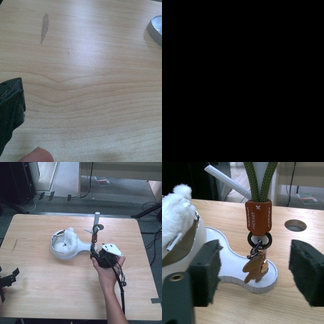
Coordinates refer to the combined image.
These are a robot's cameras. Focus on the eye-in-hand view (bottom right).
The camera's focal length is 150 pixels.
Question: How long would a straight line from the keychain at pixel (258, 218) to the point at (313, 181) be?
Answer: Around 4.4 feet.

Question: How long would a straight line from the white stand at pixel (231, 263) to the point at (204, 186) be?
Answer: Around 4.2 feet.

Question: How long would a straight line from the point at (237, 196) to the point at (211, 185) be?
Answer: Around 1.8 feet.

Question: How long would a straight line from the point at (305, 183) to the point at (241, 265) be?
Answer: Around 4.2 feet.

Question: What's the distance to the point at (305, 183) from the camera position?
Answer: Maybe 4.1 feet.

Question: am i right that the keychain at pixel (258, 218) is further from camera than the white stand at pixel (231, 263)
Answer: no

